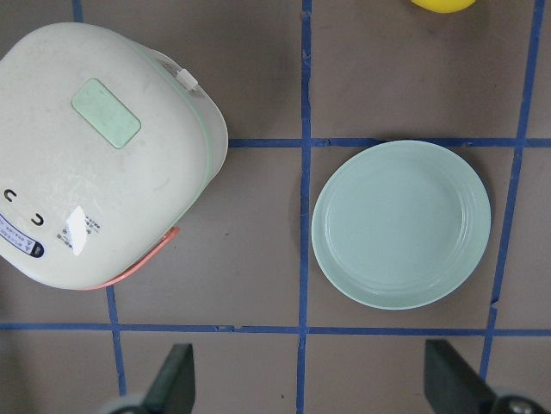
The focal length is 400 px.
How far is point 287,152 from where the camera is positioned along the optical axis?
1.488 feet

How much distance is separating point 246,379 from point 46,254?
340 millimetres

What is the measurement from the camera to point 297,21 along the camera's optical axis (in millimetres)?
416

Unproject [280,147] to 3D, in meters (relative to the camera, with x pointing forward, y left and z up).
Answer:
(0.453, 0.001, 0.064)

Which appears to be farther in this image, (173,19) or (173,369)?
(173,19)

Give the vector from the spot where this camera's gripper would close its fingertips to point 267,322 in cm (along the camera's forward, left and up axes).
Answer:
(35.2, 2.8, -9.1)

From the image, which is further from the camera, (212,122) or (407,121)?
(407,121)

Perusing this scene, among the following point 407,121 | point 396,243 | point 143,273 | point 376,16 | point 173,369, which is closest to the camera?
point 173,369

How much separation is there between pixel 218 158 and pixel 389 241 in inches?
9.15

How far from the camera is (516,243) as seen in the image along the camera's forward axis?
18.57 inches

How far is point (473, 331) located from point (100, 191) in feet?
1.534

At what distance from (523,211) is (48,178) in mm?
481

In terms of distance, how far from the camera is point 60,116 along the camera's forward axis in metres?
0.266

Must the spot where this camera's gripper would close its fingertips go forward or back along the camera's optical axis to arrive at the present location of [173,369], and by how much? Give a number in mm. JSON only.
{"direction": "back", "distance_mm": 34}

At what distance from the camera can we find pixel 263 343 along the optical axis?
52.1 centimetres

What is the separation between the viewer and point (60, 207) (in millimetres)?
282

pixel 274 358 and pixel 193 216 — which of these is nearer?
pixel 193 216

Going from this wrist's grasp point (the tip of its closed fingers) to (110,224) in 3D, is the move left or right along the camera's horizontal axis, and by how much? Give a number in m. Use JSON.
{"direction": "left", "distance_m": 0.133}

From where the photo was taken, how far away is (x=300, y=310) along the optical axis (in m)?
0.506

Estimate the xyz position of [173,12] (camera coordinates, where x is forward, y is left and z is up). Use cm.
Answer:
(41.8, 11.3, 20.2)

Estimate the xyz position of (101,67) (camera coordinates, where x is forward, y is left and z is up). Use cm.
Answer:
(26.1, 11.8, 9.0)

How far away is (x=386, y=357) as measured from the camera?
520mm

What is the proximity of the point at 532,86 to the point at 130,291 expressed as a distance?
0.525 m

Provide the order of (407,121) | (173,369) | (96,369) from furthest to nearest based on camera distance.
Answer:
(96,369) → (407,121) → (173,369)

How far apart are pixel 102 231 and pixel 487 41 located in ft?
1.358

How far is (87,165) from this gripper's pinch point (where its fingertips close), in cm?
20.3

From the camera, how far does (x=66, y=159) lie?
272 mm
